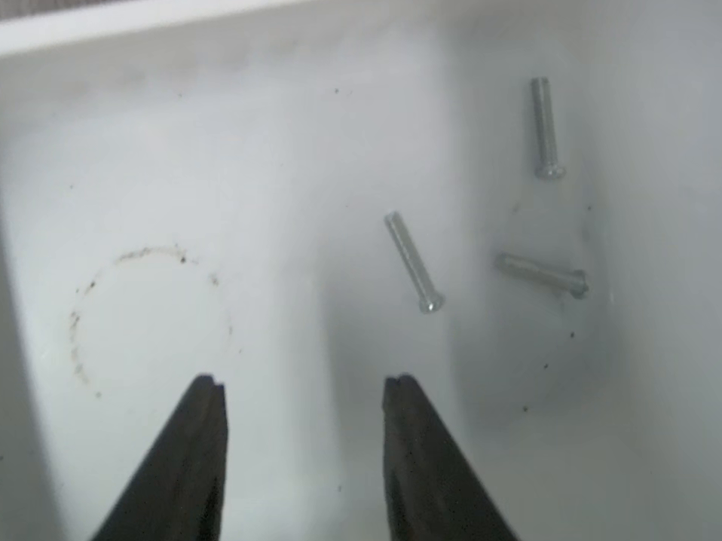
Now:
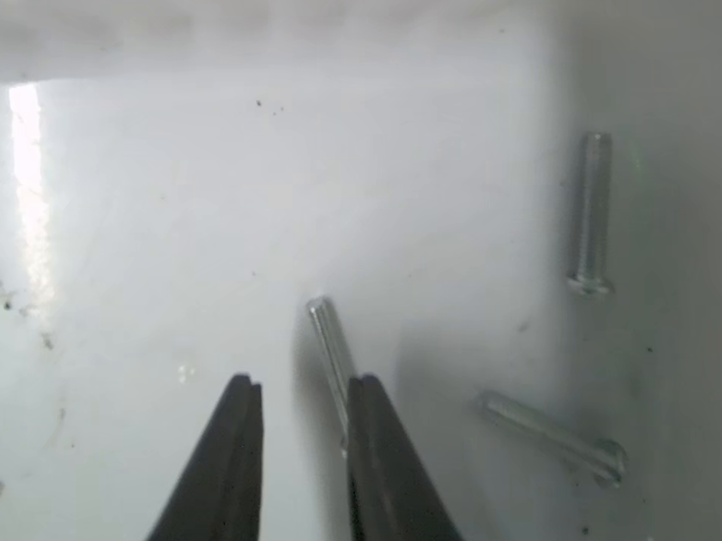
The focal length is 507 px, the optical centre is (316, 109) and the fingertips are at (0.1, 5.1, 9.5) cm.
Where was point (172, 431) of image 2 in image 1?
[308, 324]
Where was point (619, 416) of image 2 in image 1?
[579, 254]
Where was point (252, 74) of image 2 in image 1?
[326, 73]
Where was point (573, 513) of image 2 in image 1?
[563, 324]
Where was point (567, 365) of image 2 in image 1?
[545, 227]
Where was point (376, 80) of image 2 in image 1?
[403, 66]
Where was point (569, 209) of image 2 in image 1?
[529, 128]
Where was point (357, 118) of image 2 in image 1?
[395, 91]
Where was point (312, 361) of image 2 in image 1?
[393, 255]
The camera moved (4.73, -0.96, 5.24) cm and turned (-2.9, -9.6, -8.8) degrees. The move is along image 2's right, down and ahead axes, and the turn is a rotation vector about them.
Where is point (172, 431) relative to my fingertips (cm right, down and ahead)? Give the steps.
Same point in image 1: (308, 324)
Lens distortion: small
Corrected for the turn = (308, 324) rotated by (2.9, 9.6, 8.8) degrees = (362, 298)
Shift in x = 362 − 172 = 190 px
Pixels from centre = 362 − 316 = 46 px
Depth = (focal length × move right − pixels from centre × move ahead) / shift = (507 × 4.73 − 46 × 5.24) / 190 = (2398.11 − 241.04) / 190 = 2157.07 / 190 = 11.4 cm
Right of the camera ≈ -3.2 cm
Down from the camera ≈ 6.7 cm
Offset = (right, down, depth) − fingertips = (-3.2, 6.7, 11.4) − (0.1, 5.1, 9.5) = (-3.3, 1.6, 1.9) cm
Would closing now pinch that exact spot? no
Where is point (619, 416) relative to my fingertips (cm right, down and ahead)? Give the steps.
Same point in image 1: (579, 254)
Lens distortion: small
Corrected for the turn = (579, 254) rotated by (2.9, 9.6, 8.8) degrees = (665, 289)
Shift in y = 289 − 416 = -127 px
Pixels from centre = 289 − 109 = 180 px
Depth = (focal length × move down − pixels from centre × move ahead) / shift = (507 × (-0.96) − 180 × 5.24) / (-127) = (-486.72 − 943.2) / (-127) = -1429.92 / (-127) = 11.3 cm
Right of the camera ≈ 6.8 cm
Down from the camera ≈ 6.4 cm
Offset = (right, down, depth) − fingertips = (6.8, 6.4, 11.3) − (0.1, 5.1, 9.5) = (6.7, 1.3, 1.8) cm
Would closing now pinch that exact spot? no
